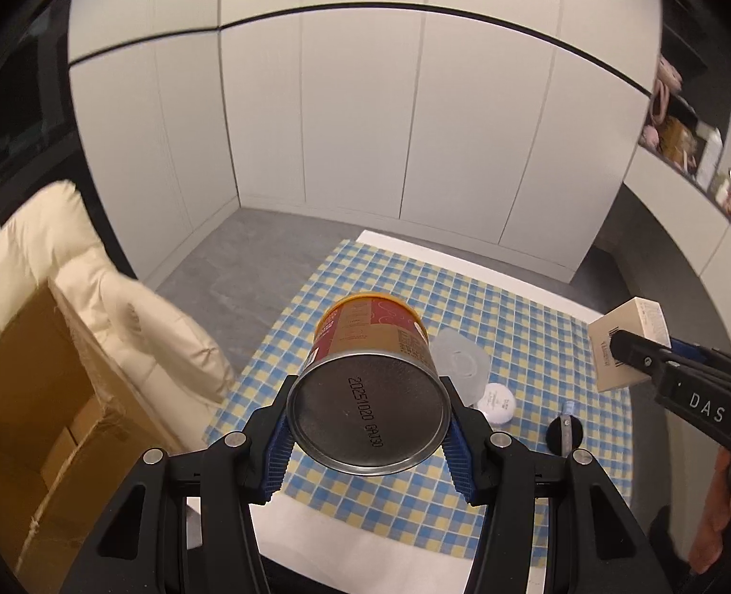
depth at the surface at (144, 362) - 38.0cm
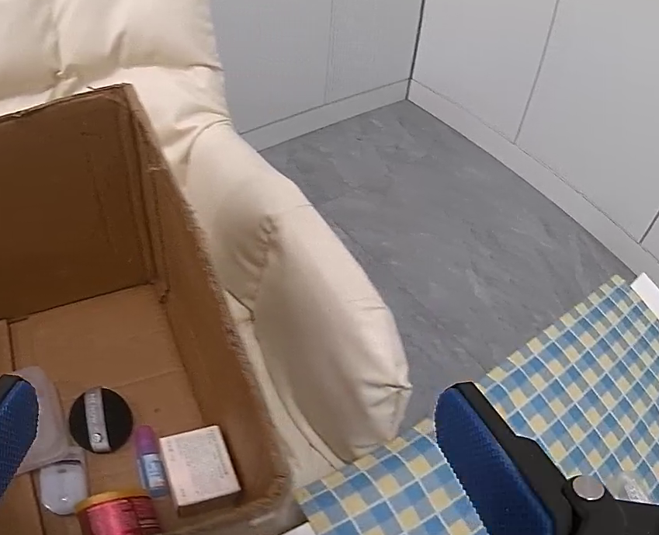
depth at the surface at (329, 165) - 126.7cm
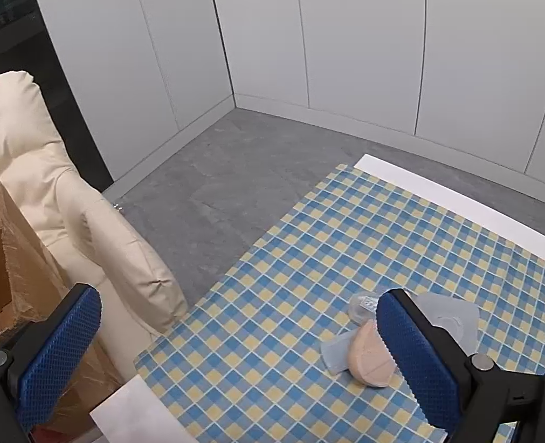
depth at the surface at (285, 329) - 35.0cm
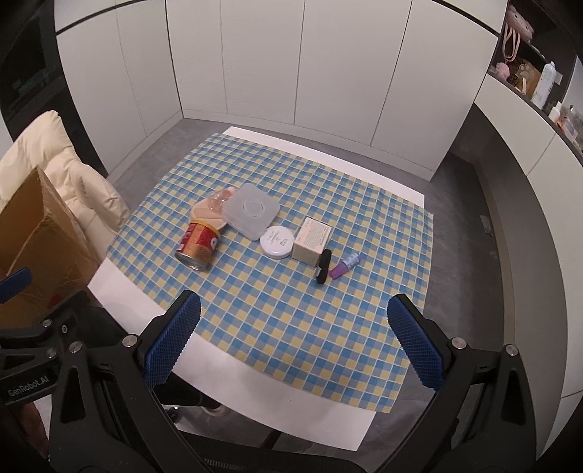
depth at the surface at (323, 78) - 95.5cm
